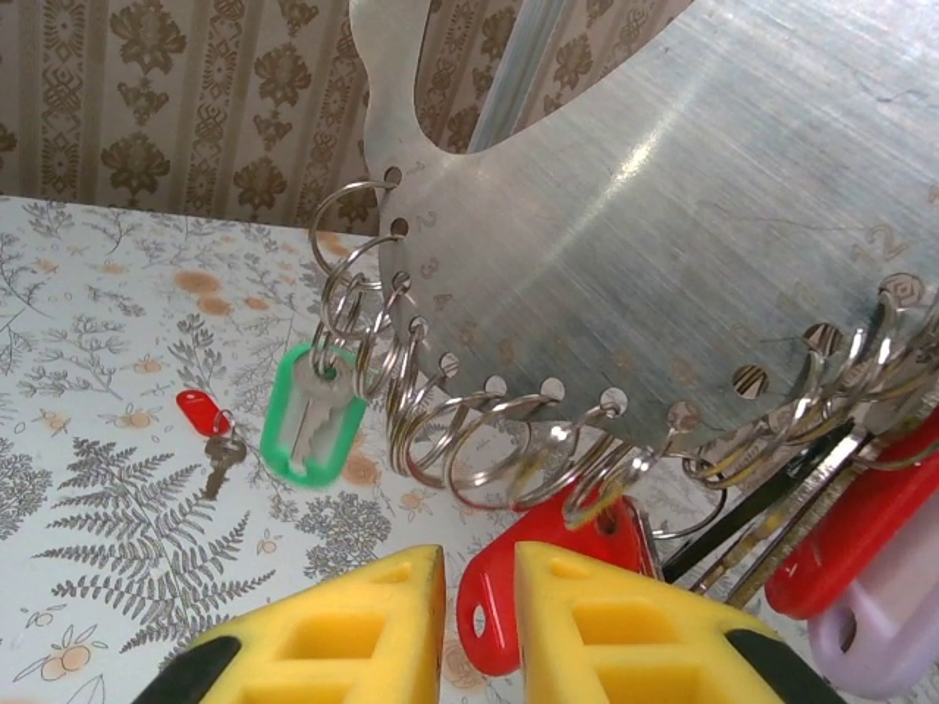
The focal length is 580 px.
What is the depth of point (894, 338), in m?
0.065
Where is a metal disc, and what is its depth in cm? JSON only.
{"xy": [725, 198], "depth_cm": 7.3}
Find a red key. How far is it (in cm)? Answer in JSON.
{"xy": [194, 402], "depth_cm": 39.6}
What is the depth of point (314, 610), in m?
0.070
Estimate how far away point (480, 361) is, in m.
0.092
